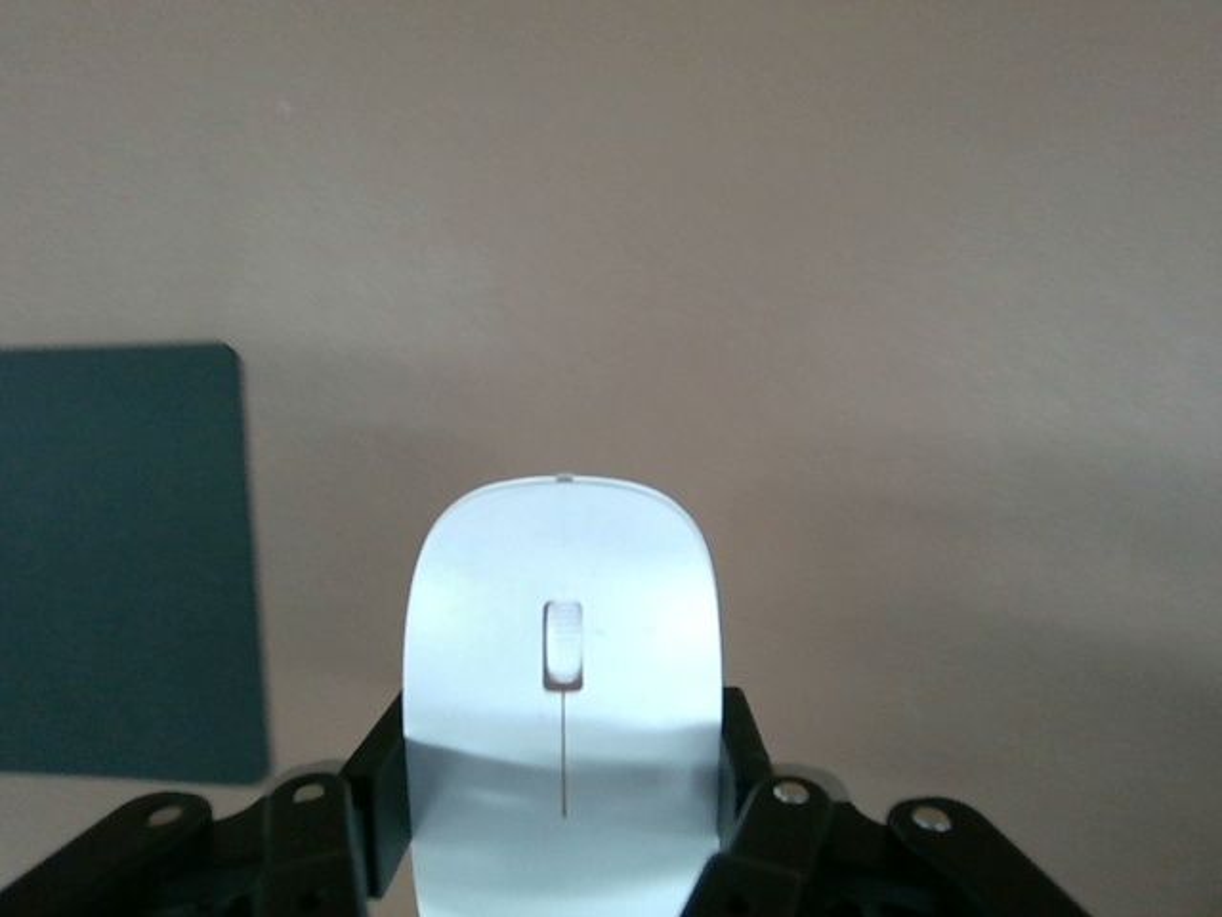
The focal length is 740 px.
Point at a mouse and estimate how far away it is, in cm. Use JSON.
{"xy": [562, 635], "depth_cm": 13.2}
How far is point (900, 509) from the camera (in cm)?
29.9
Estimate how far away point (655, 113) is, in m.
0.292
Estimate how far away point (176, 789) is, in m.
0.354
